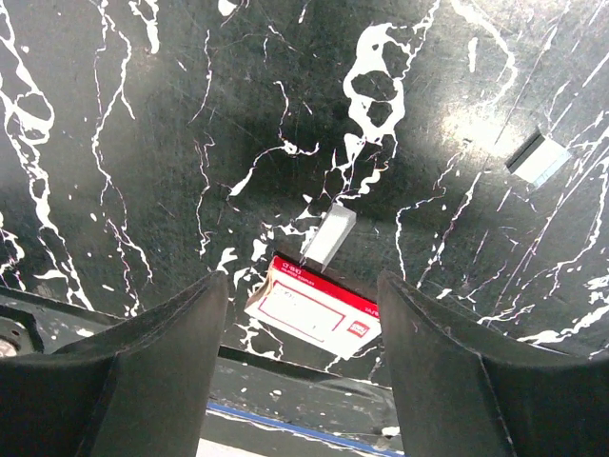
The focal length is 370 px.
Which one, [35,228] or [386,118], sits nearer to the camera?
[386,118]

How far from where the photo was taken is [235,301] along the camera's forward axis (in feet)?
0.73

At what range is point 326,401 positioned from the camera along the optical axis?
0.27 meters

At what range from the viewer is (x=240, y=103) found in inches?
6.11

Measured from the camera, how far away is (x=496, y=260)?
17.8 cm

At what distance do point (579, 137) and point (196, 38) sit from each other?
15.2cm

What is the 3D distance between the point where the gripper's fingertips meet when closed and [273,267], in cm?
4.3

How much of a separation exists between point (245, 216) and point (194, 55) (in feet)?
0.25

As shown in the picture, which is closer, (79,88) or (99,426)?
(99,426)

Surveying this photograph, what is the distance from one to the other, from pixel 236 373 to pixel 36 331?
158 mm

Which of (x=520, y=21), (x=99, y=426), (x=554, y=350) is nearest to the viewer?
(x=99, y=426)

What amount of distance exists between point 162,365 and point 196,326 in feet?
0.08

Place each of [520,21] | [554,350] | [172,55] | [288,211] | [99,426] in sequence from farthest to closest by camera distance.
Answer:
[554,350]
[288,211]
[172,55]
[520,21]
[99,426]

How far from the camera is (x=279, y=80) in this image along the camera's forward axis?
5.81 inches

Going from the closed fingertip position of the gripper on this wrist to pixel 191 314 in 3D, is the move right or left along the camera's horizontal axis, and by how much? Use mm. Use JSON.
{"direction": "left", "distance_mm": 30}

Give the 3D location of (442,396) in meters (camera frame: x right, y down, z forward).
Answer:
(0.030, 0.036, 0.082)

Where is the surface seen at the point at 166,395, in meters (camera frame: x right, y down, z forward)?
(-0.032, 0.038, 0.087)

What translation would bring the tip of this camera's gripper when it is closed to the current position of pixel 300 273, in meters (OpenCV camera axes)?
(-0.001, 0.002, 0.045)

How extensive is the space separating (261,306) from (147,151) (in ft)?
0.32

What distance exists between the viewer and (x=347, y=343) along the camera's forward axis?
0.686 feet

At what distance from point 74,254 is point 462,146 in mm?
221

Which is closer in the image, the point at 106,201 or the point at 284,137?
the point at 284,137

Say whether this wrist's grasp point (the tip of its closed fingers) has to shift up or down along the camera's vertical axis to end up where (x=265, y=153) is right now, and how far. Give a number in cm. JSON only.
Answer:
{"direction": "up", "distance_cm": 5.5}

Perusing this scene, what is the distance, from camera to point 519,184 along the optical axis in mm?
155

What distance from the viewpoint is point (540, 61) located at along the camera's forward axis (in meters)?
0.13

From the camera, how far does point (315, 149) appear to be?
0.529 feet

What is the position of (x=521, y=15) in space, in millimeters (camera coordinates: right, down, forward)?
(72, -72, 123)
